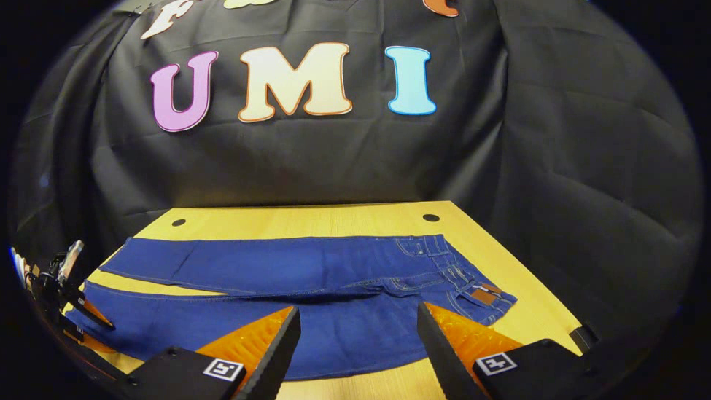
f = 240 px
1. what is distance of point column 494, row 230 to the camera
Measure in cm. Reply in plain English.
I'd say 91.1 cm.
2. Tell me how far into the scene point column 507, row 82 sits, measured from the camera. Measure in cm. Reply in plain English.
Roughly 70.0 cm from the viewpoint.
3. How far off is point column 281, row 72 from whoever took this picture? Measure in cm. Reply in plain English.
60.6 cm from the camera.
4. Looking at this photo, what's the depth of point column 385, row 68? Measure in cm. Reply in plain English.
Roughly 65.5 cm from the viewpoint.
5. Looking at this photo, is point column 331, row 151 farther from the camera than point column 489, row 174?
no
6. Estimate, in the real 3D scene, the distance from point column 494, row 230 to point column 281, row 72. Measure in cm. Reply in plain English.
I get 109.8 cm.
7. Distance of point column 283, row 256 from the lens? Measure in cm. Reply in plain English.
48.9 cm from the camera.
